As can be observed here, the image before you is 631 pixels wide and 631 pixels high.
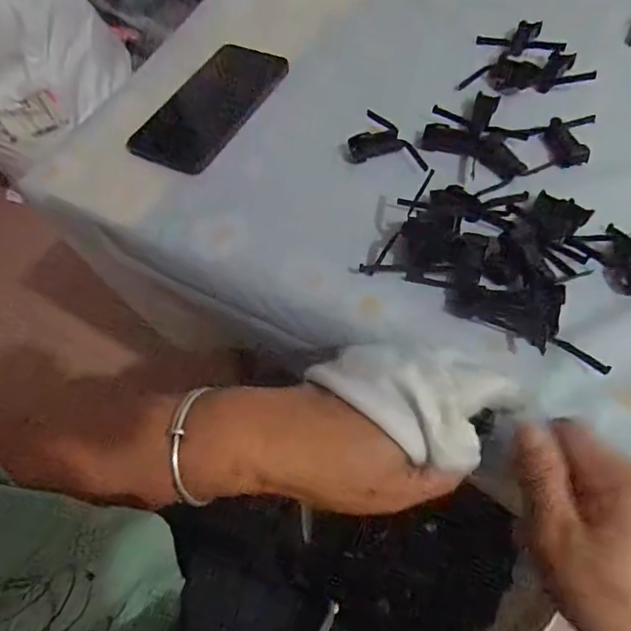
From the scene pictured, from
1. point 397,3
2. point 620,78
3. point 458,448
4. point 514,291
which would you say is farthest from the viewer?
point 397,3

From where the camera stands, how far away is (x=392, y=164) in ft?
1.359

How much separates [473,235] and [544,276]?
0.059 meters

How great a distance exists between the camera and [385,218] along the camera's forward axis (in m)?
0.390

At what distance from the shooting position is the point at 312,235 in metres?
0.383

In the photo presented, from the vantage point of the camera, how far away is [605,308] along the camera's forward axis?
13.21 inches

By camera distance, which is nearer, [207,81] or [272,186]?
[272,186]

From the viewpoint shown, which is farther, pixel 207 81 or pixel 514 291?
pixel 207 81

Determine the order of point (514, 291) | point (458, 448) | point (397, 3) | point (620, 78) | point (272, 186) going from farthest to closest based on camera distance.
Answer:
point (397, 3) > point (620, 78) > point (272, 186) > point (514, 291) > point (458, 448)

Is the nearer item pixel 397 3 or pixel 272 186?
pixel 272 186

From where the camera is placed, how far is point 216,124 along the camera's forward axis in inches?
17.65

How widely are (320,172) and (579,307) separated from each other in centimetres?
22.5

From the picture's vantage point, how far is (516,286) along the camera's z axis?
1.138ft

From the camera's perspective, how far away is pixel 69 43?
0.909 m

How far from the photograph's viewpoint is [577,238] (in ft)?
1.210

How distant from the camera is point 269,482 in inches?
9.54

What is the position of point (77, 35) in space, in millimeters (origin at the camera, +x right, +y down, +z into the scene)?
(-445, -524, 922)

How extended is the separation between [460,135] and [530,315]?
18.1 cm

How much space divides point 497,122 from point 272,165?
0.201m

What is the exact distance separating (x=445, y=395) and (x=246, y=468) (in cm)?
10.4

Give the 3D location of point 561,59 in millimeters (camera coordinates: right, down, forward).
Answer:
(231, -240, 463)

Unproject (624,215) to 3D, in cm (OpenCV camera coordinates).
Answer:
(23.5, -7.6, 37.5)

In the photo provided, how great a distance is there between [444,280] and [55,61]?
2.892 ft
